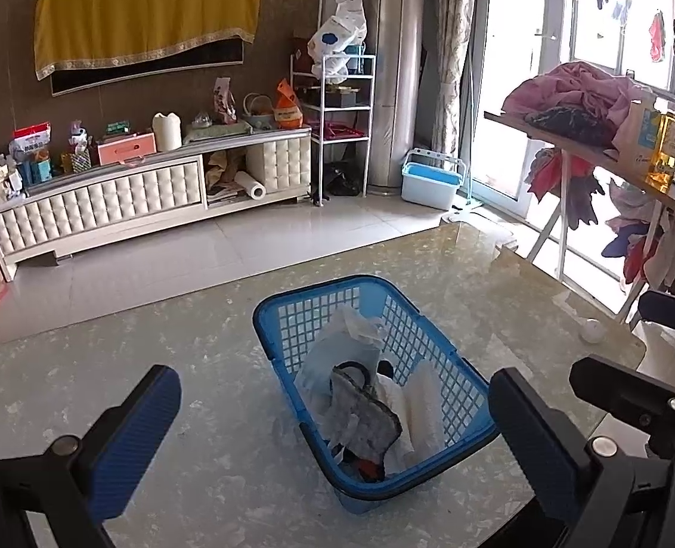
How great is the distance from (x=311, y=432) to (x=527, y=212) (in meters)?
2.035

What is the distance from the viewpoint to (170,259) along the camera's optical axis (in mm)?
1439

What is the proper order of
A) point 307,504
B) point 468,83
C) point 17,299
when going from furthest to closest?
1. point 468,83
2. point 17,299
3. point 307,504

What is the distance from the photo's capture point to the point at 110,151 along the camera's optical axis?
124.2cm

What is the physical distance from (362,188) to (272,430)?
180.8cm

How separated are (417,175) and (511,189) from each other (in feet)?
1.976

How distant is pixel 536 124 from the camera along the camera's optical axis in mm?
689

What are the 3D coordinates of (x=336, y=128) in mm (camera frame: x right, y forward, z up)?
(-3, 1870, 784)

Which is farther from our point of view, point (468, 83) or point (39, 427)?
point (468, 83)

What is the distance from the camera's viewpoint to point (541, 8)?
1.300 metres

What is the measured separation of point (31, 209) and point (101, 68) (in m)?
0.713

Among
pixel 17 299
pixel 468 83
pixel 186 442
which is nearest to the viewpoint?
pixel 186 442

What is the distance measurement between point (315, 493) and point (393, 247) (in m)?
0.536

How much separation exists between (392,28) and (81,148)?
162.2 centimetres

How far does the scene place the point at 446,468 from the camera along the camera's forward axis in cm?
24.6

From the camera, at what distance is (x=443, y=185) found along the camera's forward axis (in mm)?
1915

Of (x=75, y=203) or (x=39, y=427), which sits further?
(x=75, y=203)

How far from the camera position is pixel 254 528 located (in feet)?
0.989

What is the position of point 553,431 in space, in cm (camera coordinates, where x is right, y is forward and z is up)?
(5.1, 7.0, -3.8)

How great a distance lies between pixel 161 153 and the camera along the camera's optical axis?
1.387 metres

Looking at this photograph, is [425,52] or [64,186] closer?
[64,186]

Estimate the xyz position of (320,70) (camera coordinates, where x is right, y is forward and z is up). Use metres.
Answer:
(-0.078, 1.543, 0.963)

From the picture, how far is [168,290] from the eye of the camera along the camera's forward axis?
127.6 cm
